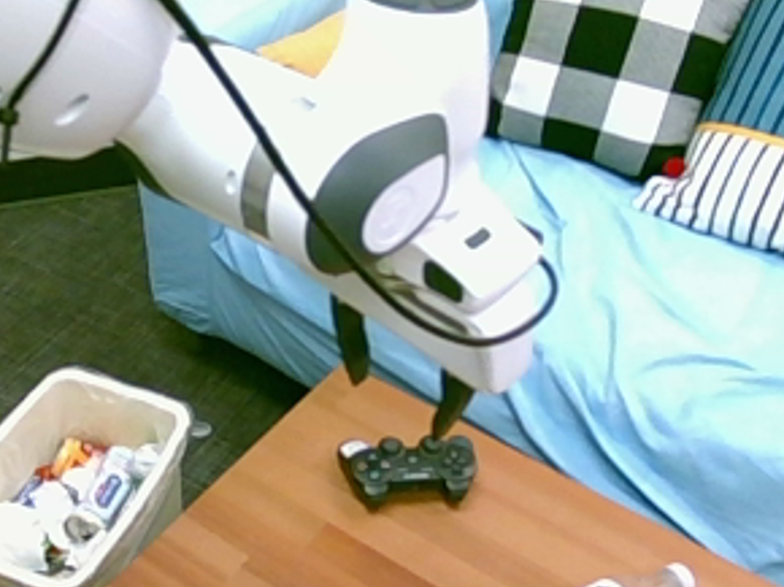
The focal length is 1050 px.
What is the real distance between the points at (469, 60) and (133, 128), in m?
0.258
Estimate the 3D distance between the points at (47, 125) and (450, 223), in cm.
33.9
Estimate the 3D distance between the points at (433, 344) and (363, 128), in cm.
21.8
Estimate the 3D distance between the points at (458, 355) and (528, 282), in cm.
7.0
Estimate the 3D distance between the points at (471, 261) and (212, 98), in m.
0.188
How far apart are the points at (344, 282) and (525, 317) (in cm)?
15.2
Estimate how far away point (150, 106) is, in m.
0.388
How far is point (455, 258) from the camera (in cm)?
64.6
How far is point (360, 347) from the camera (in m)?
0.821
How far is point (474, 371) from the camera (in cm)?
70.7
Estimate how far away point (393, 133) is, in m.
0.547
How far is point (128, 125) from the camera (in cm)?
39.1
